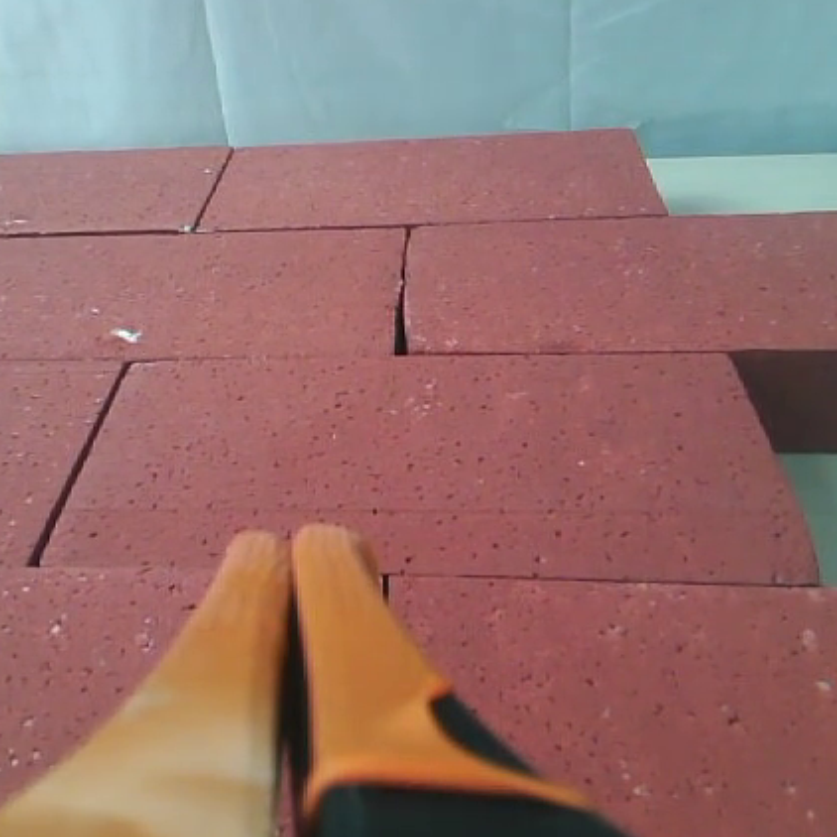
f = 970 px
How far would the fingers have to move in a straight line to touch the brick field located at 423,437? A rough figure will do.

9 inches

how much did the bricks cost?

Can't tell from the photo.

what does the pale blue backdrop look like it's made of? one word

Fabric

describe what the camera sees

Orange gripper jaws with black parts are held over rows of staggered reddish bricks, with a pale blue backdrop behind them.

